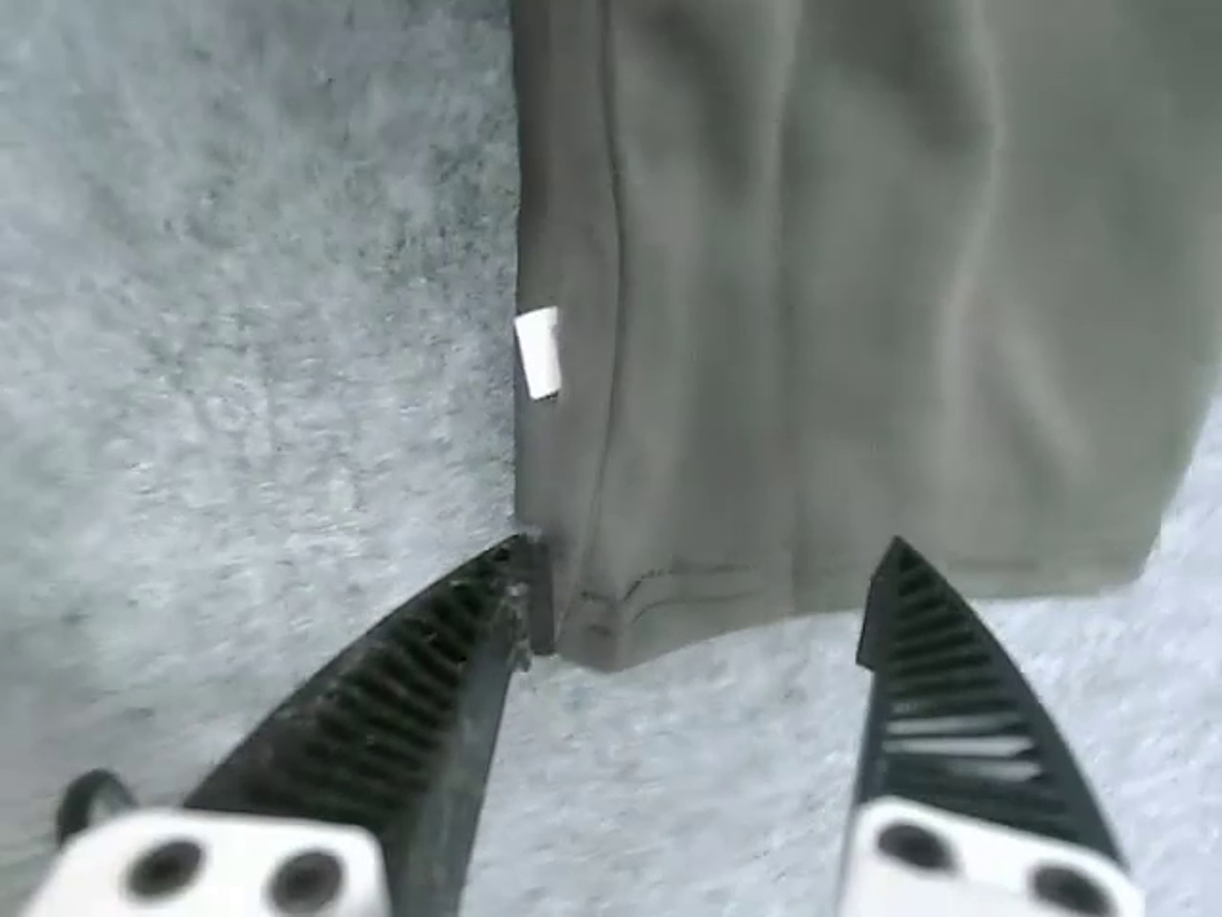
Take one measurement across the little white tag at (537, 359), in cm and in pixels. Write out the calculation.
True size ~ 1.8 cm
Opposite edges: (536, 310), (539, 400)
Apparent size = sqrt((539 - 536)**2 + (400 - 310)**2) = 90 px
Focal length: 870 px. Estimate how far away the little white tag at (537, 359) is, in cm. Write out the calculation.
Distance = focal length * true size / apparent size = 870 * 1.8 / 90 = 17.4 cm
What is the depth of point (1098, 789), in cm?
29.2
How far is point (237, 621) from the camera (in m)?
0.17
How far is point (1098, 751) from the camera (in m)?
0.28
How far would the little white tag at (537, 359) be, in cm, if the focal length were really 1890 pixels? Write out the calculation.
Distance = focal length * true size / apparent size = 1890 * 1.8 / 90 = 37.8 cm
